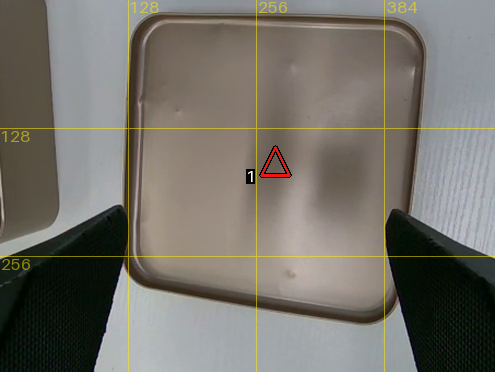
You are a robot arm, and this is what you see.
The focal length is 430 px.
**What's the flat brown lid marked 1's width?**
Looks like 0.190 meters.

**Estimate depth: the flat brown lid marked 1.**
Close to 0.275 meters.

